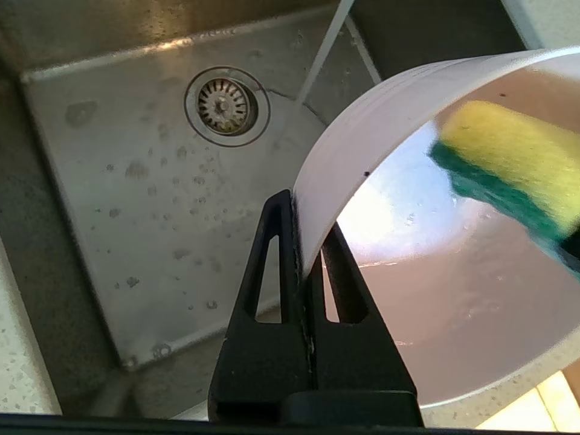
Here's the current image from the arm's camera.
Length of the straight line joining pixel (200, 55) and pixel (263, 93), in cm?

About 10.0 cm

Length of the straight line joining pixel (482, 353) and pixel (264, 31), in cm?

About 52.2 cm

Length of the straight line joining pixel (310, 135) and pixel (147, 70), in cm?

About 23.5 cm

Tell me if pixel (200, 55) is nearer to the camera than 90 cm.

Yep

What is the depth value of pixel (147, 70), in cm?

About 49.6 cm

